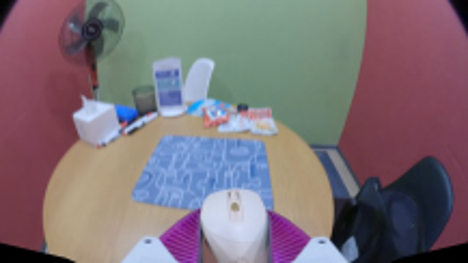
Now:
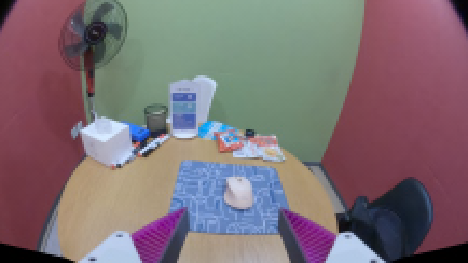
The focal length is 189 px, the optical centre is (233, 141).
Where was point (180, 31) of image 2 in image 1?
[177, 18]
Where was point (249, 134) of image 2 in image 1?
[241, 109]
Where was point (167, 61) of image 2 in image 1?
[168, 48]
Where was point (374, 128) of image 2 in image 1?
[389, 104]
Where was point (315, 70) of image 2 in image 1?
[323, 45]
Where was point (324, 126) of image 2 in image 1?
[338, 105]
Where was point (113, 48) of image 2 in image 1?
[111, 41]
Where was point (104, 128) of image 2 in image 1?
[91, 110]
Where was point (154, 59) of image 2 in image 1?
[155, 48]
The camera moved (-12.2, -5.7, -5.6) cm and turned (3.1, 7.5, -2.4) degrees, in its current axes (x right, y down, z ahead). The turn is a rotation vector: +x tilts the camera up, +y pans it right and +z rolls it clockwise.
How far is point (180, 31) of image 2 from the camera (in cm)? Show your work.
Same point in image 1: (177, 18)
Lens distortion: too large to triangulate
Depth: about 112.1 cm
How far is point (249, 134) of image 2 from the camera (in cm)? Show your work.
Same point in image 1: (241, 109)
Lens distortion: small
Without the rotation = (241, 109) rotated by (-3.1, -7.5, 2.4) degrees = (217, 119)
Parallax in x = 217 - 249 = -32 px
Pixels from centre = 217 - 233 = -16 px
Depth = (focal length * move right - pixels from centre * move ahead) / parallax = (189 * (-12.2) - (-16) * (-5.6)) / (-32) = (-2305.8 - 89.6) / (-32) = -2395.4 / (-32) = 74.9 cm
